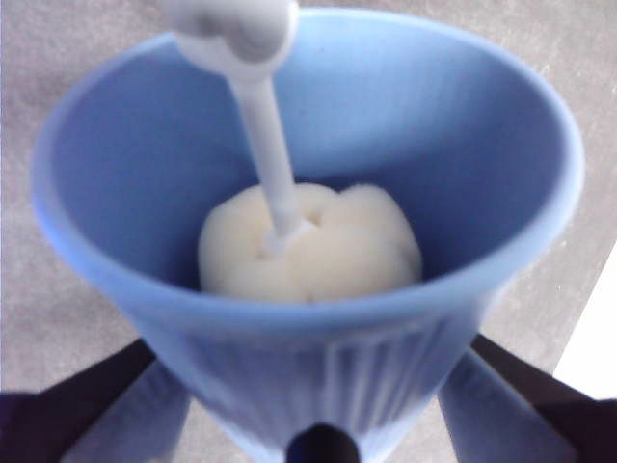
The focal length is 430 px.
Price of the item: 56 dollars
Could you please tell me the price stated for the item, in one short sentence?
The stated price is 56 dollars.

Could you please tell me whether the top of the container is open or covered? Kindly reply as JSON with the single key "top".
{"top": "open"}

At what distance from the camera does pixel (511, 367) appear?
8.5 centimeters

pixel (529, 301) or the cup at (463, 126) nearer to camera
the cup at (463, 126)

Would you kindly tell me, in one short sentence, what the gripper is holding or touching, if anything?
The gripper appears to be at the outside of a blue, cup-like container.

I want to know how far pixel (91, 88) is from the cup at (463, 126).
7.5 centimeters

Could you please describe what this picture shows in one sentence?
A close-up view looks into a blue, cup-like container with a soft-looking, cream-white lumpy item inside and a thin white stick rising from it, above a grey surface, with dark and greyish gripper parts along the bottom edge.

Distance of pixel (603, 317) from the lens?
61.9 centimeters

